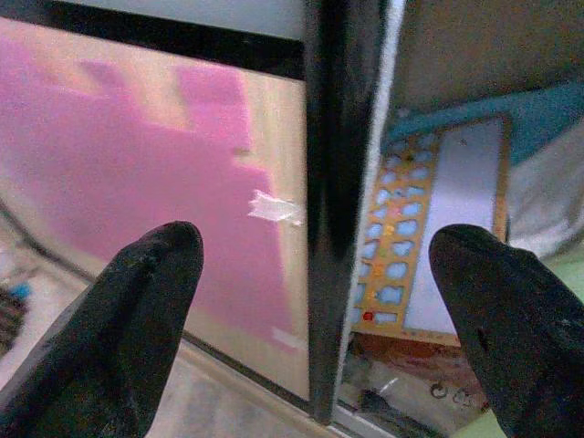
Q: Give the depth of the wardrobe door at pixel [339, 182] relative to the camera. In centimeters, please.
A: The camera is 22.0cm from the wardrobe door at pixel [339, 182].
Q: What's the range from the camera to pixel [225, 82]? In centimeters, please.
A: The camera is 21.2cm from pixel [225, 82].
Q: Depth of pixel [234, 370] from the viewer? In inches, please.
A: Somewhere near 27.6in.
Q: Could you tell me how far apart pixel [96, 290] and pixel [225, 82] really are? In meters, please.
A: 0.173m or so.
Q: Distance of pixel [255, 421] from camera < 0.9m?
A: yes
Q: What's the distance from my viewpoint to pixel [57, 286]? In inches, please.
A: Pixel [57, 286] sits about 36.1in away.
